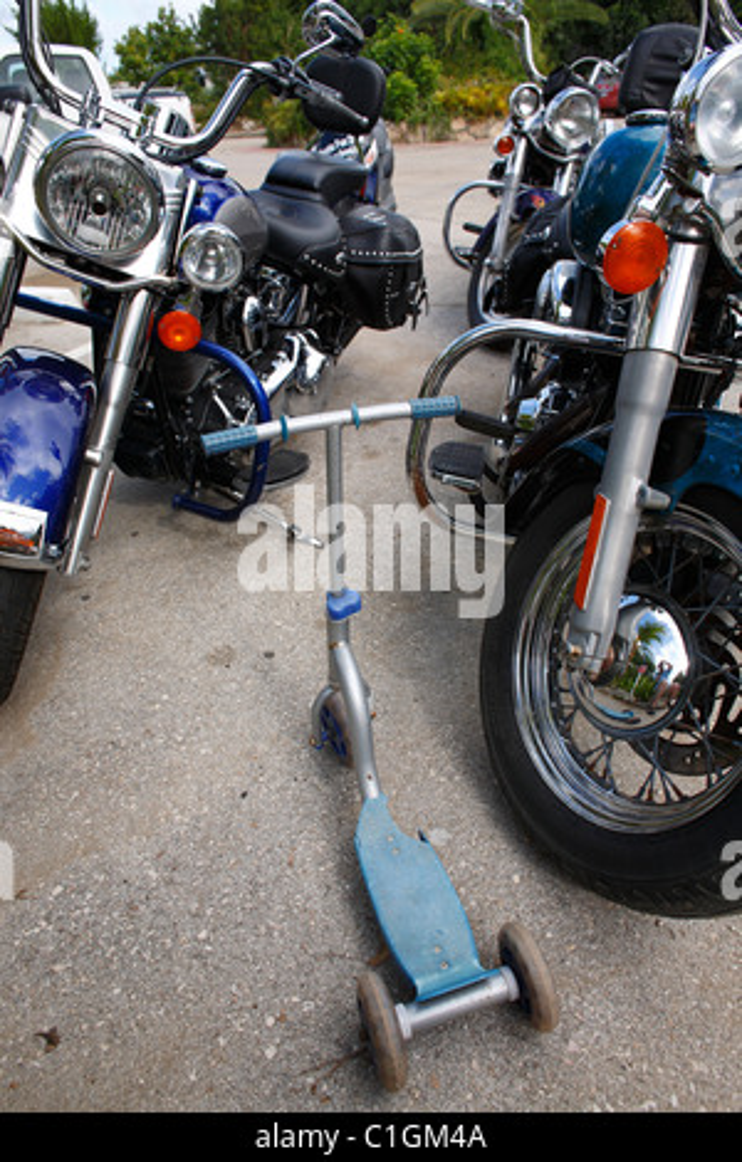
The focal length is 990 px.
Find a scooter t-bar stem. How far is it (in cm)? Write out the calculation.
Pixel: (327, 421)
Endpoints: (201, 441), (458, 401)
Apparent span = sqrt((458 - 201)^2 + (441 - 401)^2) = 260 px
Real span: about 27.8 cm
Depth = focal length * real span / apparent span = 990 * 27.8 / 260 = 105.9 cm
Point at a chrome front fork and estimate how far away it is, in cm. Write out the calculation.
Pixel: (631, 453)
Endpoints: (582, 666), (686, 245)
Apparent span = sqrt((686 - 582)^2 + (666 - 245)^2) = 434 px
Real span: about 46.4 cm
Depth = focal length * real span / apparent span = 990 * 46.4 / 434 = 105.8 cm
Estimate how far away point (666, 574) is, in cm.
124.0
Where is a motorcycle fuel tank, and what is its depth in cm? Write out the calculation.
Pixel: (614, 179)
Endpoints: (575, 250), (656, 114)
Apparent span = sqrt((656 - 575)^2 + (250 - 114)^2) = 158 px
Real span: about 21.7 cm
Depth = focal length * real span / apparent span = 990 * 21.7 / 158 = 136.0 cm
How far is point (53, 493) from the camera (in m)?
1.406
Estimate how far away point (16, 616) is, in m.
1.433
